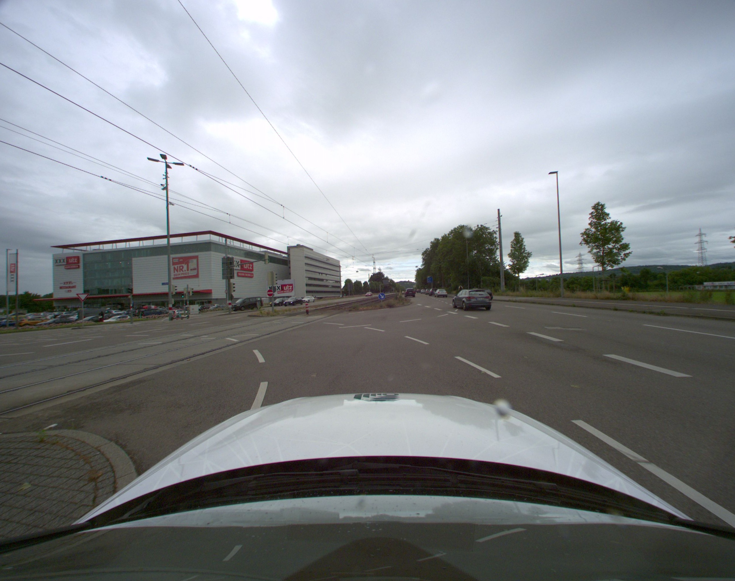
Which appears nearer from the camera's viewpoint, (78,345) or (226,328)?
(78,345)

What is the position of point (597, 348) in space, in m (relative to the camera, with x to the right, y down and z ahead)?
(5.25, 1.37, 6.43)

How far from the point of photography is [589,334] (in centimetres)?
816

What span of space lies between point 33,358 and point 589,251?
32482 millimetres

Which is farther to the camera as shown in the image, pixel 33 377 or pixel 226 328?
pixel 226 328

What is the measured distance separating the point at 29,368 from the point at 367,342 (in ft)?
27.1

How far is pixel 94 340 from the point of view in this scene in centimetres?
1185

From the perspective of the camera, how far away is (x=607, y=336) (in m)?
7.83

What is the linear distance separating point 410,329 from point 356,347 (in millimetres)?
3347

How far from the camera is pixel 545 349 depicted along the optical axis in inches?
256

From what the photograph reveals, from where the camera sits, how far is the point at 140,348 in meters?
8.75

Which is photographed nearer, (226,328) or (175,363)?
(175,363)

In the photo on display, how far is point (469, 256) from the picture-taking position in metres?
51.0

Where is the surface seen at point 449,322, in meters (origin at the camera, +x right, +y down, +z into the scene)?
(3.36, 1.46, 12.04)

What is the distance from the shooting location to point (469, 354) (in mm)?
6198

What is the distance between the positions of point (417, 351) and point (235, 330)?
362 inches

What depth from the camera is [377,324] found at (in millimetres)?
12277

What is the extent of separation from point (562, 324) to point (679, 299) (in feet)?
40.4

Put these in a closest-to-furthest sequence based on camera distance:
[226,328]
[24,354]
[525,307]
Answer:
[24,354]
[226,328]
[525,307]

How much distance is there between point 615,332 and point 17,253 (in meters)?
62.8

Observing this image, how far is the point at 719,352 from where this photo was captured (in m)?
5.74

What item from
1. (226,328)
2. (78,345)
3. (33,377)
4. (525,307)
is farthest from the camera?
(525,307)

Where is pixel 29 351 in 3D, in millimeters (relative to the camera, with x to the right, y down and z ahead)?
(-12003, 2150, 9605)
